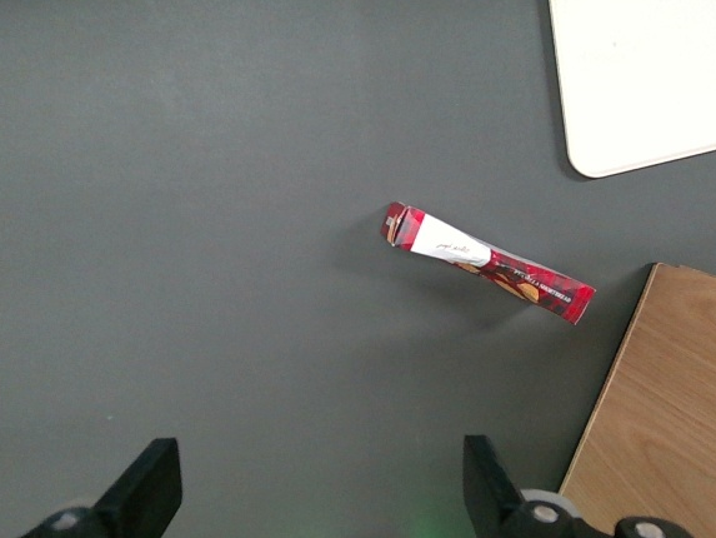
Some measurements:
- camera depth of the surface at (308, 414): 609mm
- depth to the red cookie box at (486, 263): 478mm
- the tray at (650, 66) distance from the cabinet at (674, 416): 373mm
- range to the tray at (650, 66): 536mm
